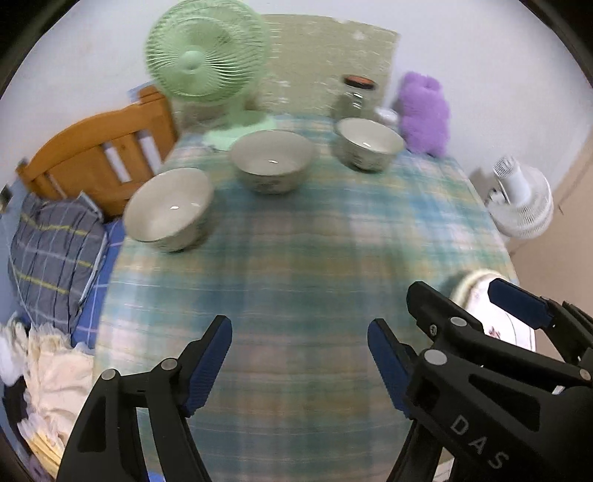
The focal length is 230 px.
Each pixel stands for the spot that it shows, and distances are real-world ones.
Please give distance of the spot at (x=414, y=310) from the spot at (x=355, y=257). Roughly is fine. approximately 18 cm
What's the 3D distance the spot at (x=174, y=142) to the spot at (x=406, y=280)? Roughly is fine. approximately 65 cm
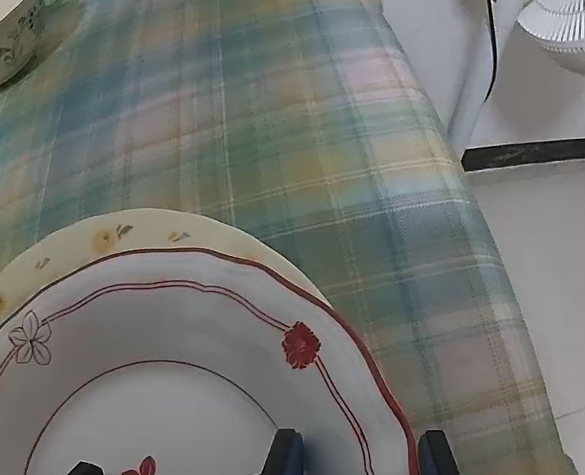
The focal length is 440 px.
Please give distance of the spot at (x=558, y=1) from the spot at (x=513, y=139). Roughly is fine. approximately 61 cm
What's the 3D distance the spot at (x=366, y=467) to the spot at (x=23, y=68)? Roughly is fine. approximately 42 cm
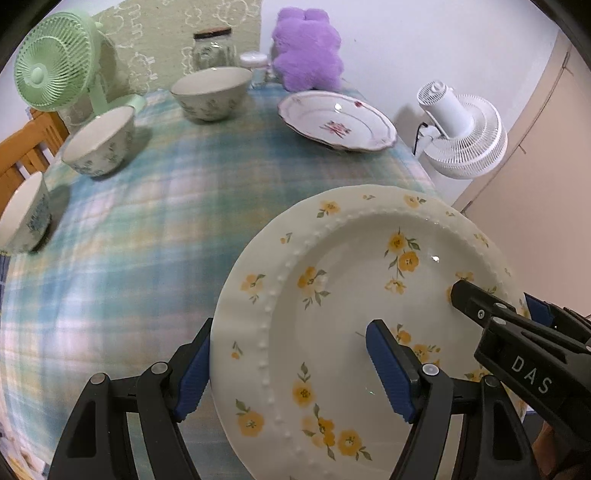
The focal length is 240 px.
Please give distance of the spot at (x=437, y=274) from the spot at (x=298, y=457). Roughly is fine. approximately 14 cm
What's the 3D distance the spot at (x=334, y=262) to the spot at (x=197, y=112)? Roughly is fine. approximately 29 cm
